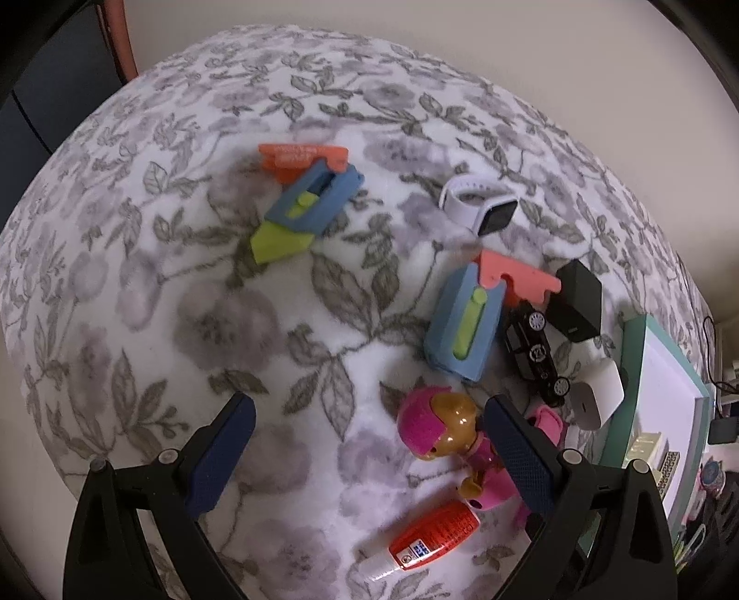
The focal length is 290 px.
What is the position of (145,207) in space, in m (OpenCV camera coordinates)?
(-0.188, -0.082, 0.176)

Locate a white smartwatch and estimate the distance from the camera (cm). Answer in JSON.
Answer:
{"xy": [480, 208], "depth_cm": 17.6}

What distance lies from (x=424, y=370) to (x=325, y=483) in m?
0.09

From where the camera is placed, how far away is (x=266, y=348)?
0.505 feet

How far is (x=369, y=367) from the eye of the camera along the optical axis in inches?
6.23

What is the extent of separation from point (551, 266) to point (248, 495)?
0.897 ft

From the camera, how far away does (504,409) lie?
0.09m

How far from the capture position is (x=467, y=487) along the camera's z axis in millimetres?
111

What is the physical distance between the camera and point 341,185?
17.9 centimetres

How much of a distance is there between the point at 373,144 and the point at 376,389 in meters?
0.19

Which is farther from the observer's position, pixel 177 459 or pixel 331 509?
pixel 331 509

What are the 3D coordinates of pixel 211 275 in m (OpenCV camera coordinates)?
(-0.102, -0.017, 0.164)

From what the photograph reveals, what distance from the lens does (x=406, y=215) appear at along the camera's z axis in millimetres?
196

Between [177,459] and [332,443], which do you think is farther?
[332,443]

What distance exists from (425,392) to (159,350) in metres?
0.16

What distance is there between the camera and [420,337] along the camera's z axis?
168 mm

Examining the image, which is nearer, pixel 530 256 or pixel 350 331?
pixel 350 331

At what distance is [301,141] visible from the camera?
0.655ft

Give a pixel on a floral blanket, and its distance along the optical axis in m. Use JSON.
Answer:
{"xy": [184, 324], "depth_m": 0.152}
